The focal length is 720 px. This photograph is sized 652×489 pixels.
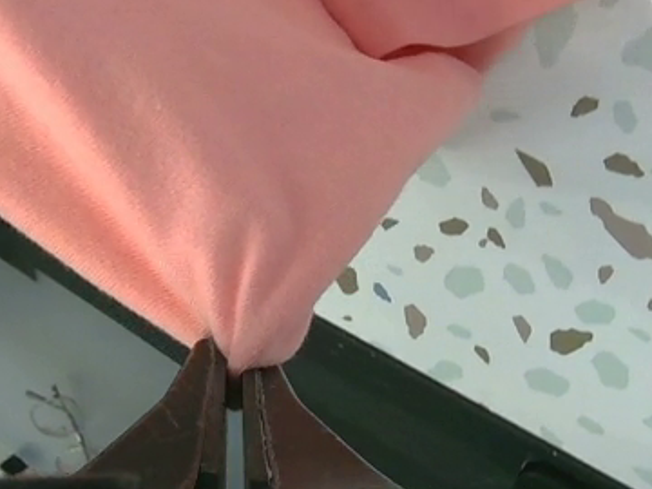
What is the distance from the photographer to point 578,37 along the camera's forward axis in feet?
0.820

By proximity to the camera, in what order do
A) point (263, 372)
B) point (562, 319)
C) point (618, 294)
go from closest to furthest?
point (263, 372) < point (618, 294) < point (562, 319)

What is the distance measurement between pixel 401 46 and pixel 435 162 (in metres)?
0.068

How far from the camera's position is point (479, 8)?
0.242 m

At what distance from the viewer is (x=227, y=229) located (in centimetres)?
12.9

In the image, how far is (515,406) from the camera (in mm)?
349

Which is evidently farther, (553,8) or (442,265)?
(442,265)

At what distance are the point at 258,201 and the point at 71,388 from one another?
1.902 feet

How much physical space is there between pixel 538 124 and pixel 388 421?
0.197 meters

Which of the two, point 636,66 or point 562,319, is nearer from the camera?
point 636,66

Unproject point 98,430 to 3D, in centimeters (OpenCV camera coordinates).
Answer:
(-21.9, 17.9, 66.3)

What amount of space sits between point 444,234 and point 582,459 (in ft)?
0.411

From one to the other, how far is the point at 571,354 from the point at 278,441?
25.5 cm

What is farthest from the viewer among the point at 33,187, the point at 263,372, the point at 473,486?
the point at 33,187

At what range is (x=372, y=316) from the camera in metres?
0.374

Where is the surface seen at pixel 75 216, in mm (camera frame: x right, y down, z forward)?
(-50, -6, 137)

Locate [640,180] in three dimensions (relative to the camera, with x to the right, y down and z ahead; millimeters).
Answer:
(109, -22, 263)

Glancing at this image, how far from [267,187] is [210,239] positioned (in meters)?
0.016

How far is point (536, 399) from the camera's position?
33.9cm

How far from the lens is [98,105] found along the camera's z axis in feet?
0.437

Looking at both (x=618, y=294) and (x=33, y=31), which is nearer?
(x=33, y=31)

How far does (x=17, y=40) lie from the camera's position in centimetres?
13.3

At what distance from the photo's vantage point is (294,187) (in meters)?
0.142
